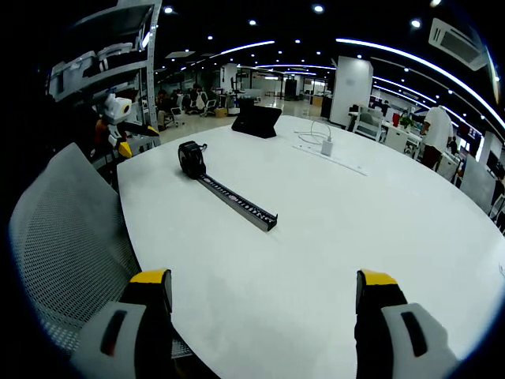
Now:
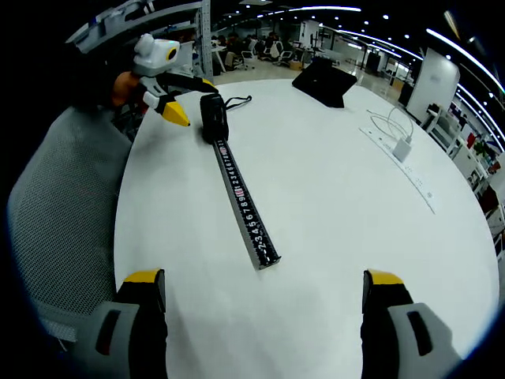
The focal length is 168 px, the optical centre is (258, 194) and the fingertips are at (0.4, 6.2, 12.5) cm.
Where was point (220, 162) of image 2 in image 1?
[209, 187]
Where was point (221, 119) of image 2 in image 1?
[199, 159]
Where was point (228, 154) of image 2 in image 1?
[212, 181]
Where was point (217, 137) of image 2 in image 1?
[199, 173]
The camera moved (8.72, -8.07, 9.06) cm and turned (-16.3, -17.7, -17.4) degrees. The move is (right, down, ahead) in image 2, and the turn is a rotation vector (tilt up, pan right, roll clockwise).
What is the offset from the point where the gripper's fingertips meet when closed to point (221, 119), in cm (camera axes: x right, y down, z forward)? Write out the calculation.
Match in image 1: (199, 159)
Lens distortion: small
Corrected for the turn = (199, 159) rotated by (16.3, 17.7, 17.4) degrees = (271, 98)
Disparity in x = 271 - 221 = 50 px
Pixels from centre = 271 - 258 = 13 px
Depth = (focal length * move right - pixels from centre * move ahead) / disparity = (168 * 8.72 - 13 * 9.06) / 50 = (1464.96 - 117.78) / 50 = 1347.18 / 50 = 26.9 cm
Right of the camera: about -6.6 cm
Down from the camera: about -13.1 cm
Offset = (right, down, depth) - fingertips = (-6.6, -13.1, 26.9) - (0.4, 6.2, 12.5) = (-7.0, -19.3, 14.4) cm
Between the fingers? no
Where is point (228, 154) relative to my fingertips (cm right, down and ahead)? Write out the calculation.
Match in image 1: (212, 181)
Lens distortion: small
Corrected for the turn = (212, 181) rotated by (16.3, 17.7, 17.4) degrees = (277, 126)
Disparity in x = 277 - 228 = 49 px
Pixels from centre = 277 - 258 = 19 px
Depth = (focal length * move right - pixels from centre * move ahead) / disparity = (168 * 8.72 - 19 * 9.06) / 49 = (1464.96 - 172.14) / 49 = 1292.82 / 49 = 26.4 cm
Right of the camera: about -4.9 cm
Down from the camera: about -6.5 cm
Offset = (right, down, depth) - fingertips = (-4.9, -6.5, 26.4) - (0.4, 6.2, 12.5) = (-5.3, -12.7, 13.9) cm
Between the fingers? no
